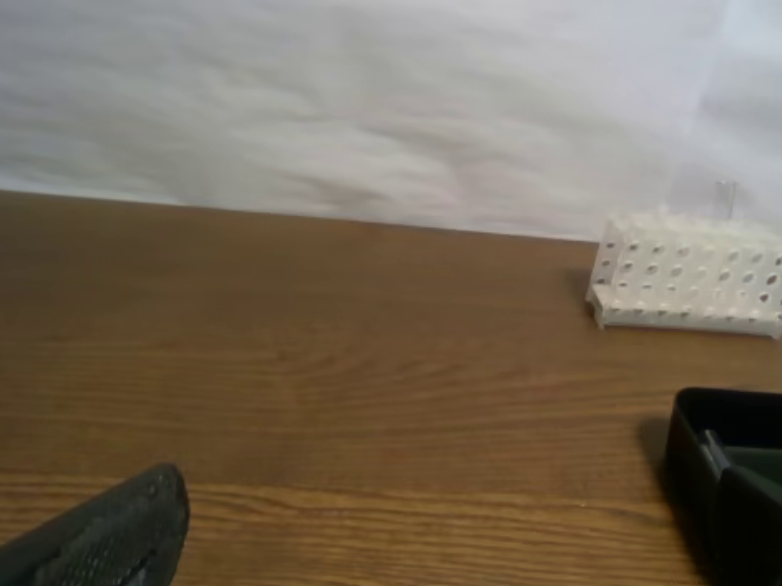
I need to know whether the white perforated plastic rack at (691, 273) is less than 8 inches from the hand's fingertips. Return a boolean.
False
